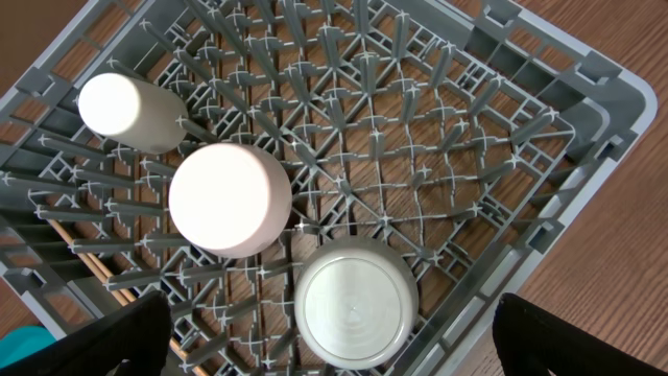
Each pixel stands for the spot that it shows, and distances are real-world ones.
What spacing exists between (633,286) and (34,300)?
57.4cm

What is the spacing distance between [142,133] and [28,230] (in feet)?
0.65

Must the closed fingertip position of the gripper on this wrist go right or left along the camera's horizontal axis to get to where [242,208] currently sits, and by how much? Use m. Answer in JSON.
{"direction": "left", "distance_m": 0.079}

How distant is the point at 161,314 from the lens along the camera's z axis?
0.09m

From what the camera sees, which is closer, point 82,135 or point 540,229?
point 540,229

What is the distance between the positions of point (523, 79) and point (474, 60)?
5.5 centimetres

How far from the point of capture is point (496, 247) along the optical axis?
13.38 inches

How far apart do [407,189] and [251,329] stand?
0.23 metres

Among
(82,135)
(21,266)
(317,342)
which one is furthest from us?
(82,135)

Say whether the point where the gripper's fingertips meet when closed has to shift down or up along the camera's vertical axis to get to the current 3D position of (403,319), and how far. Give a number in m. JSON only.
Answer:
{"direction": "down", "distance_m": 0.071}

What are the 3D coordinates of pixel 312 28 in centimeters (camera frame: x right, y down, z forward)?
(-2.3, -19.3, 41.3)

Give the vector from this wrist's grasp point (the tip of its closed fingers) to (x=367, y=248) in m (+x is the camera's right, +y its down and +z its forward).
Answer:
(0.032, 0.018, 0.194)

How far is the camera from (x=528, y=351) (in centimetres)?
8.0

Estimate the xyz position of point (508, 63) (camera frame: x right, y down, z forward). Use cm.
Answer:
(18.4, -12.8, 34.9)

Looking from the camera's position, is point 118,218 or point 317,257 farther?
point 118,218

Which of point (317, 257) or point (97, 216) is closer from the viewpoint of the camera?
point (317, 257)

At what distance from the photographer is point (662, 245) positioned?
33.9cm

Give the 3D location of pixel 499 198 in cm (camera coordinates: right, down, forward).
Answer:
(17.8, 1.3, 35.7)

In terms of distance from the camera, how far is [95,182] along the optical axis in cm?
38.4

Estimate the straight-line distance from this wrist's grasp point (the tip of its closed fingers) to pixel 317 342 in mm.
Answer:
205

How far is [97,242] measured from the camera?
365mm

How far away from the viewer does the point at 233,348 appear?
1.209 ft

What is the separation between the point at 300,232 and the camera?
0.38 metres

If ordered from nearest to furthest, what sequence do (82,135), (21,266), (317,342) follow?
1. (317,342)
2. (21,266)
3. (82,135)

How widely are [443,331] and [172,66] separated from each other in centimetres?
42.6

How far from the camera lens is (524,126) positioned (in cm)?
32.9

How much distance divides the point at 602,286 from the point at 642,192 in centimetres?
10.7
